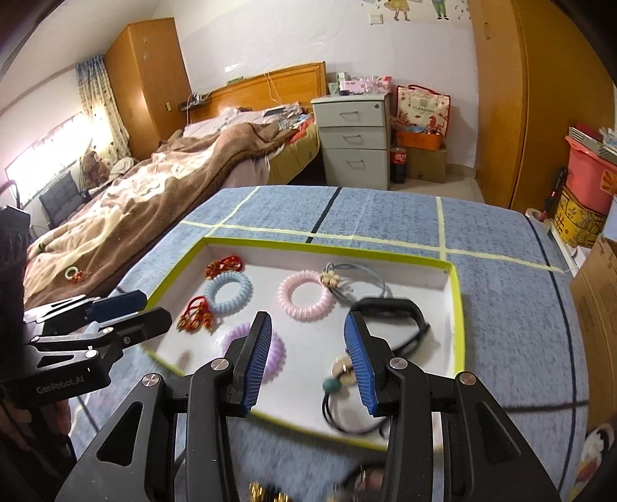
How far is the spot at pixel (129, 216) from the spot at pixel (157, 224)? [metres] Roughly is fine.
Around 0.17 m.
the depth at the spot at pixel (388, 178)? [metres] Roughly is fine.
Around 1.29 m.
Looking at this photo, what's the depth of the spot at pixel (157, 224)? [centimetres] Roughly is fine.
Around 55 cm.
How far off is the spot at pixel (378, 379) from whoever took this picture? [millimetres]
Around 71 mm.
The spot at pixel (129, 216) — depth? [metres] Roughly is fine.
Around 0.59 m.
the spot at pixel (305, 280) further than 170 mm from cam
Yes.
